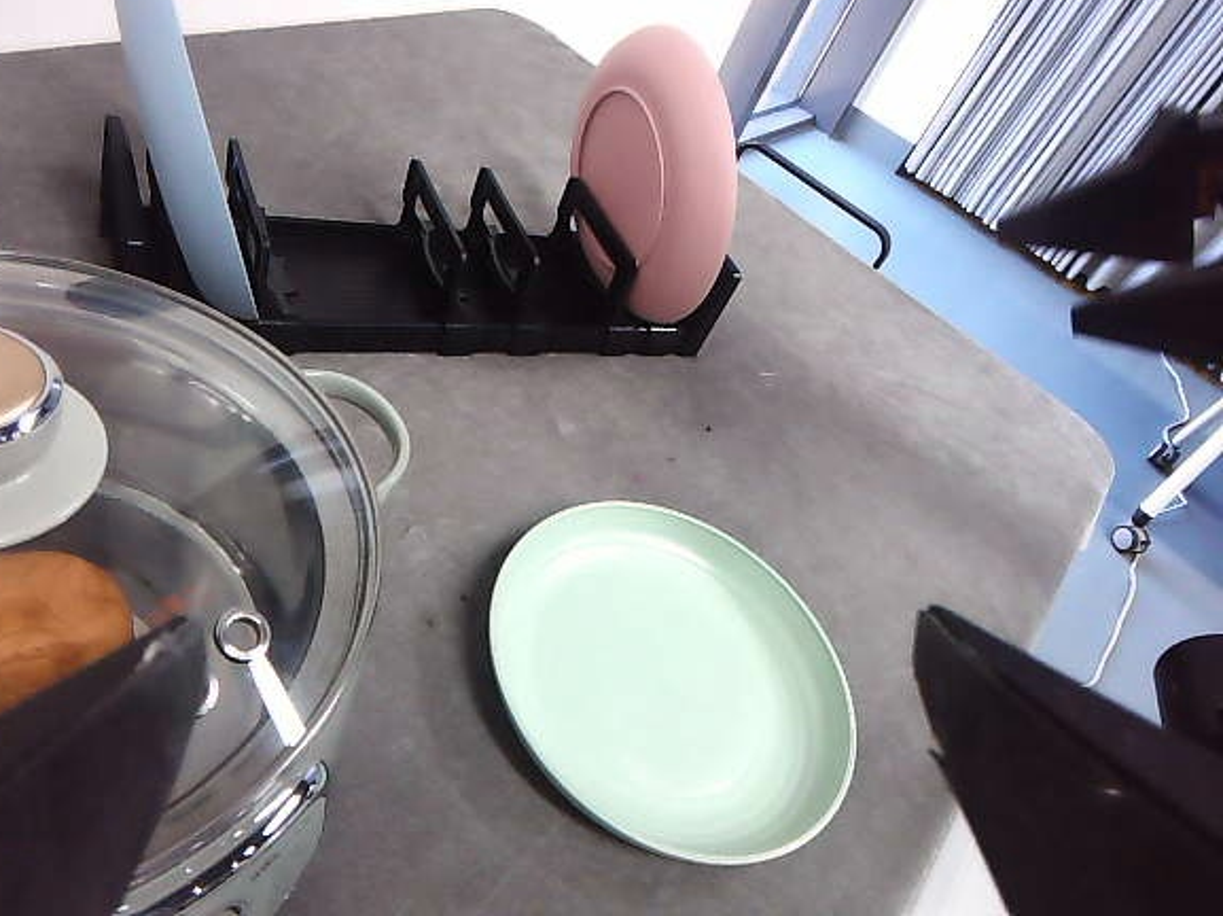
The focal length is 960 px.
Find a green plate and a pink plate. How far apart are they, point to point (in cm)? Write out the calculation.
Green plate: pixel (675, 683), depth ≈ 51.0 cm
Pink plate: pixel (656, 157), depth ≈ 61.3 cm
Gap in the image plane ≈ 30.5 cm
Depth gap = 61.3 − 51.0 = 10.3 cm
Total distance = √(gap in the image plane² + depth gap²) = √(30.5² + 10.3²) = 32.2 cm
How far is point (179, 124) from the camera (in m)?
0.439
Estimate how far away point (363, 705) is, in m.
0.442
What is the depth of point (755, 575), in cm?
56.8
